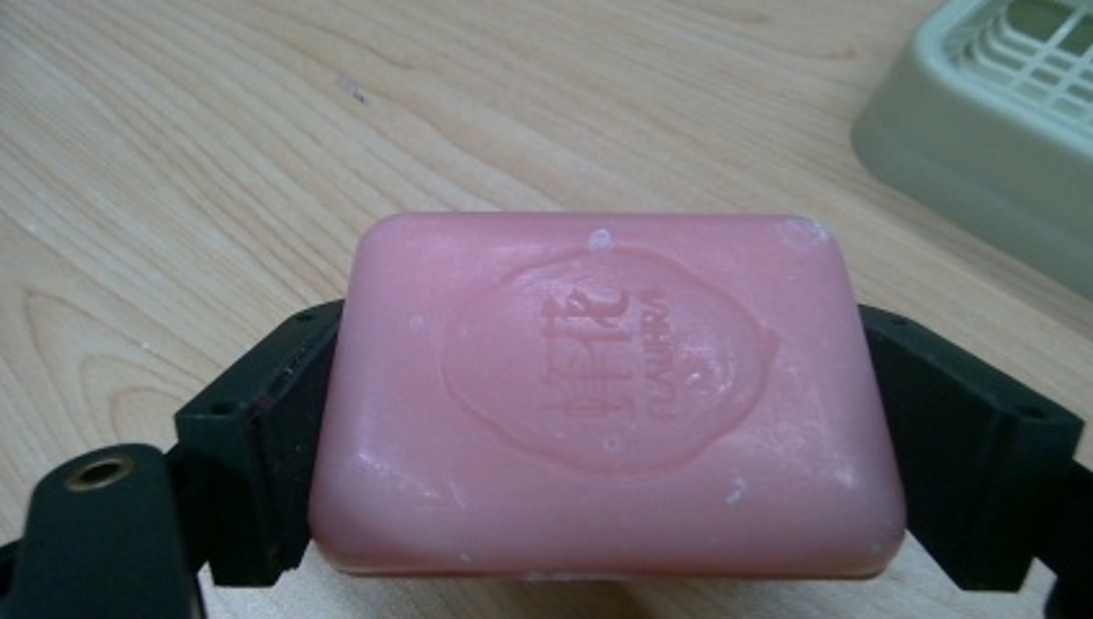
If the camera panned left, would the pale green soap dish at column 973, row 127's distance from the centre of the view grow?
yes
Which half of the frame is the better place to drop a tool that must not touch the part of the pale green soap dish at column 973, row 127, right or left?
left
